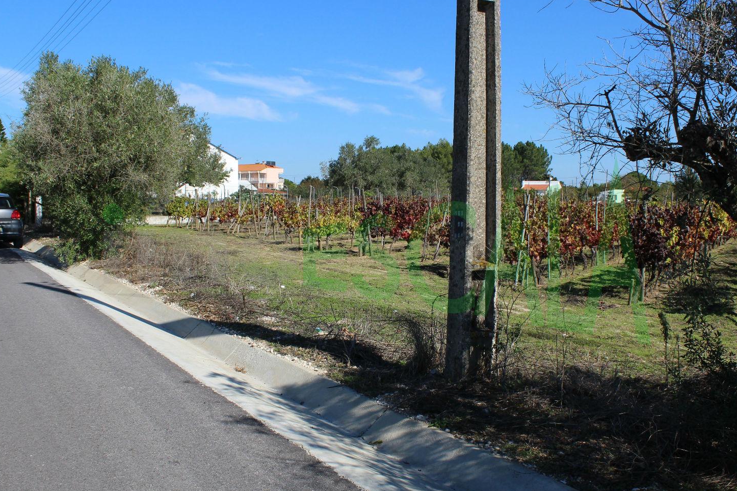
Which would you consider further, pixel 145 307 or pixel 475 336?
pixel 145 307

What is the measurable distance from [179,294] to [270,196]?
21070 mm

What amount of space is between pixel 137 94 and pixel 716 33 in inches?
586

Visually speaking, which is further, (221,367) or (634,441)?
(221,367)

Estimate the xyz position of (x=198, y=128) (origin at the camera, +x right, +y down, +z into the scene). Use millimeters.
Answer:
(-10746, -7425, 42623)

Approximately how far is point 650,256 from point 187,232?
2367 centimetres

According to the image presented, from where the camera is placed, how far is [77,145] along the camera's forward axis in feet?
52.2

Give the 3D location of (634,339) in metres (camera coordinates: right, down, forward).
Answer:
(4.04, 1.43, 10.12)

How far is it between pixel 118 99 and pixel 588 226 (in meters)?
12.4

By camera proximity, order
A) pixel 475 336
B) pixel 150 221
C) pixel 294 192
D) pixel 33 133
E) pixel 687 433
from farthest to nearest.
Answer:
1. pixel 294 192
2. pixel 150 221
3. pixel 33 133
4. pixel 475 336
5. pixel 687 433

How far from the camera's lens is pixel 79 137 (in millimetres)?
15894

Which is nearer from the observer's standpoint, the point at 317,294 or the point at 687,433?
the point at 687,433

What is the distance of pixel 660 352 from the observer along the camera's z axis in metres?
8.91

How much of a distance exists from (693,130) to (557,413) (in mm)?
2368

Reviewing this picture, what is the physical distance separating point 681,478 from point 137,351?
6414 mm

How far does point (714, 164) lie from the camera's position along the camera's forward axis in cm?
438

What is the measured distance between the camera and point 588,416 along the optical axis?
5.08 m

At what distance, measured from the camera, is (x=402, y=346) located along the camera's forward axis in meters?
7.87

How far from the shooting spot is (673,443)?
443cm

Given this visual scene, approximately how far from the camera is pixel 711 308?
5.08 metres

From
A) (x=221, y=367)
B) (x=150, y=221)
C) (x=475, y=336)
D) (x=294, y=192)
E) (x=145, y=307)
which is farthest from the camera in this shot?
(x=294, y=192)

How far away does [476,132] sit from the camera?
6023 mm

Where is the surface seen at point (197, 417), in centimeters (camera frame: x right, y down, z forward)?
(-150, 151, 589)
